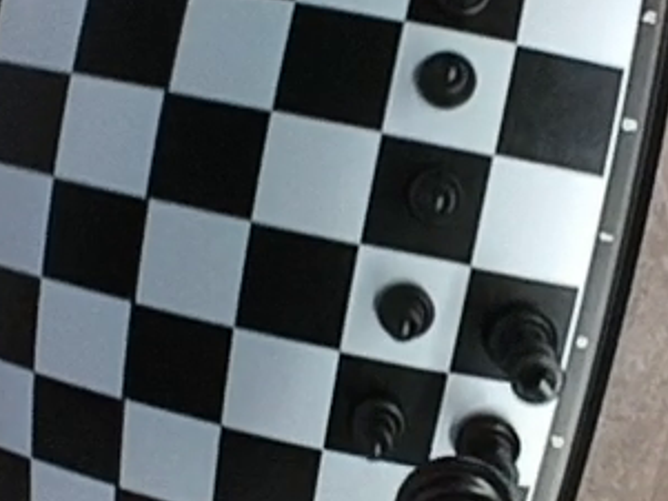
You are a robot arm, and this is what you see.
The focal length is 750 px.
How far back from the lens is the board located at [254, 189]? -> ~0.211 metres
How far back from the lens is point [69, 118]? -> ~0.216 metres
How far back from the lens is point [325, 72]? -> ~0.203 metres
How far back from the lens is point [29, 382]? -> ~0.230 metres
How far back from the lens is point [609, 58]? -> ~0.192 metres
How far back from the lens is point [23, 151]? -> ~0.219 metres
